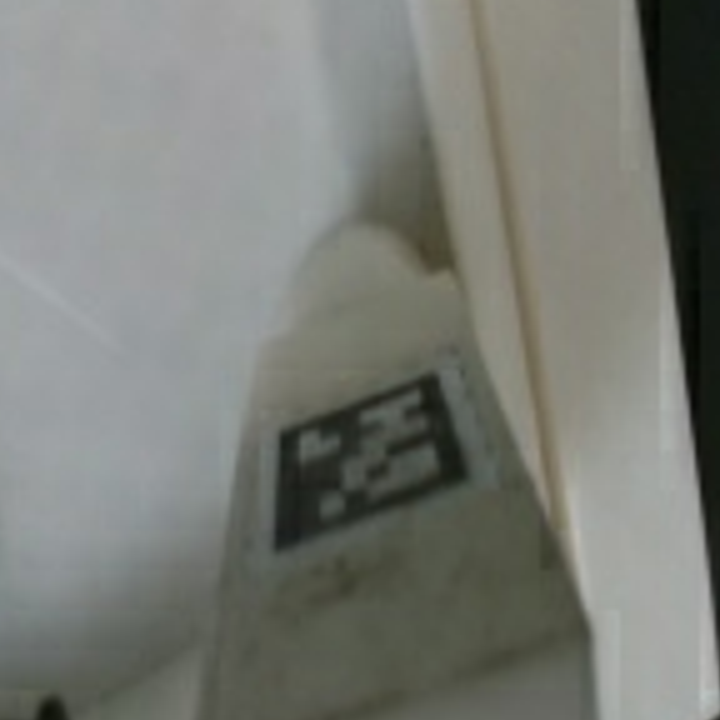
How distant is the point at (x=627, y=597) from the point at (x=327, y=287), in cm? Round it.
=> ~6 centimetres.
Compared to the point at (x=627, y=597), how much farther from the lens is the point at (x=52, y=672), in cm? Round it.
=> ~2 centimetres.
Depth order question: does the point at (x=472, y=517) come after the point at (x=267, y=257) going away from the camera?
=> No.
Report the depth value at the point at (x=662, y=427). Give it in cm. Round it.
=> ~13 centimetres.
